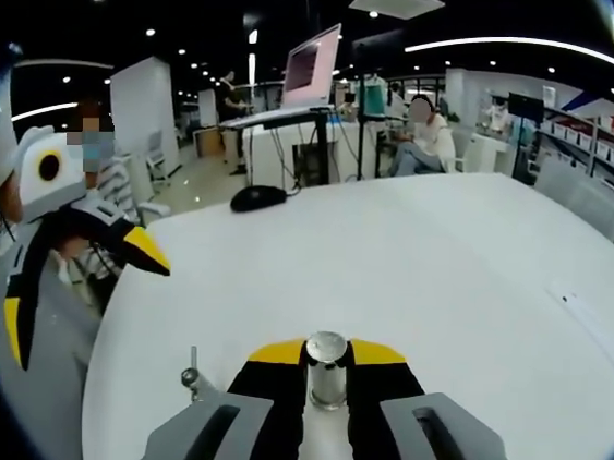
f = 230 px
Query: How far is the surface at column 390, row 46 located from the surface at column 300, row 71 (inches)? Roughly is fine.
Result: 51 in.
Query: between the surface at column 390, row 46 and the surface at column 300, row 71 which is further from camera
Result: The surface at column 390, row 46.
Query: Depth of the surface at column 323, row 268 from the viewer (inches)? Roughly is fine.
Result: 11 in.
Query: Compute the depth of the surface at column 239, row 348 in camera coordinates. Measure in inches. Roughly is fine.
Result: 7 in.
